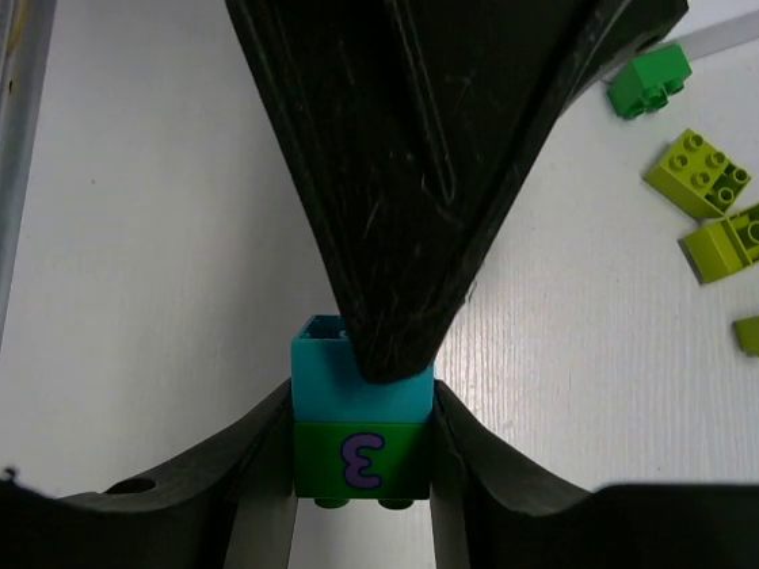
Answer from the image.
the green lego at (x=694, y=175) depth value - 302 millimetres
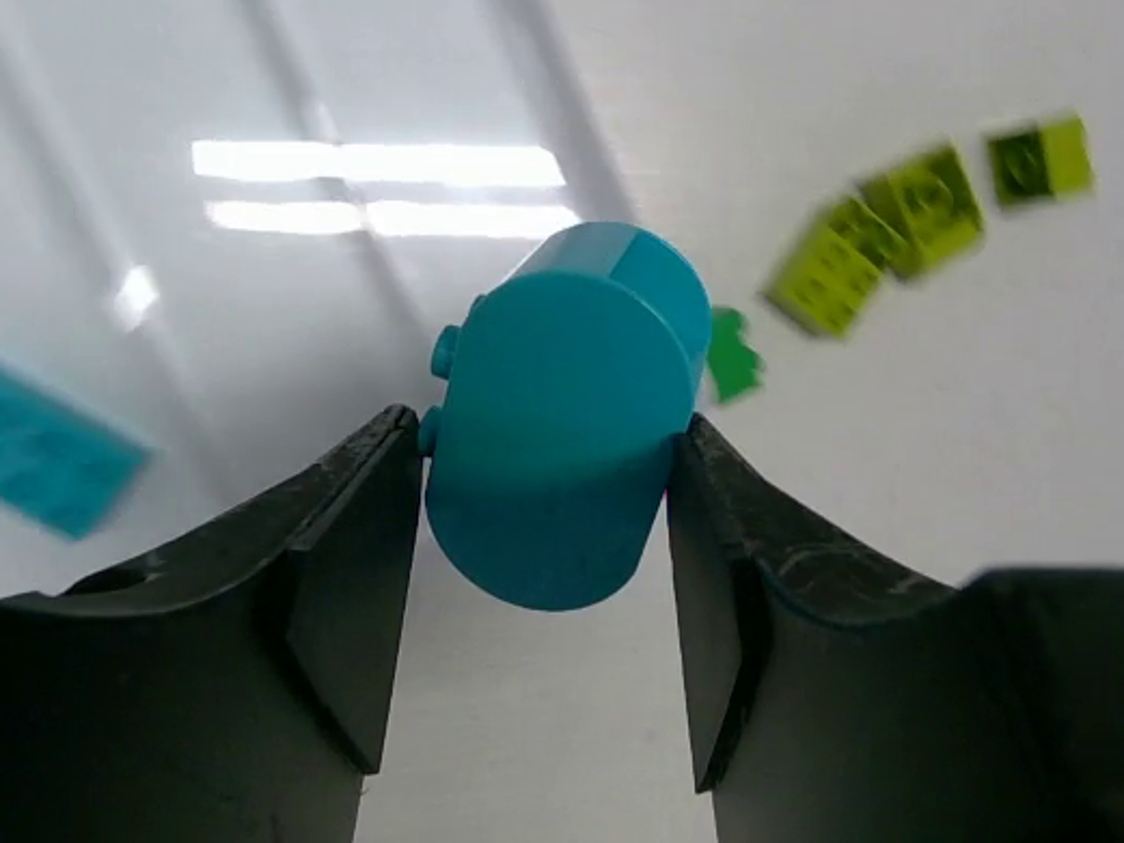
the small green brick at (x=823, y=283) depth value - 316 millimetres
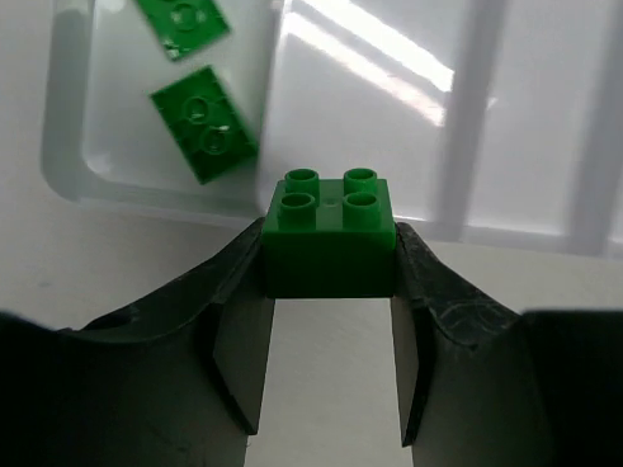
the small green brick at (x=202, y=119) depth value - 243 millimetres
